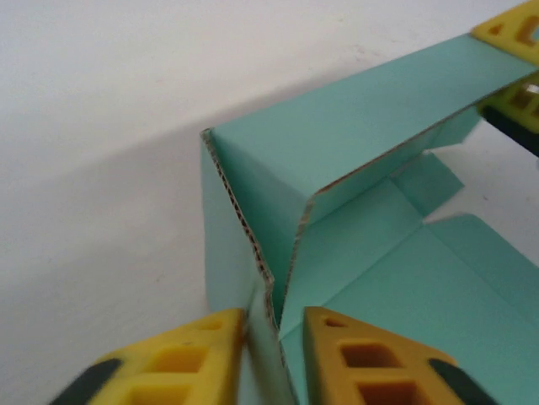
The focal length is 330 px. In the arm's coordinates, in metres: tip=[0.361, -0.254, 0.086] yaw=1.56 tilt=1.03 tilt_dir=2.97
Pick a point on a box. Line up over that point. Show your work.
Box: pixel (337, 144)
Spot straight below the gripper: (273, 325)
Gap right in the picture ≈ 0.008 m
Gap up in the picture ≈ 0.038 m
Picture right, in the arm's axes = (cos(yaw), sin(yaw)) = (cos(1.56), sin(1.56)) = (0.011, 1.000)
Picture up, in the arm's axes = (-sin(yaw), cos(yaw)) = (-1.000, 0.011)
Move = gap right * picture right + gap up * picture up = 0.008 * (0.011, 1.000) + 0.038 * (-1.000, 0.011) = (-0.038, 0.008) m
Goal = tip + move = (0.361, -0.254) + (-0.038, 0.008) = (0.323, -0.246) m
Distance to move = sqrt((-0.038)^2 + 0.008^2) = 0.039 m
Already lined up (within 0.02 m)? 0.039 >= 0.02, so no
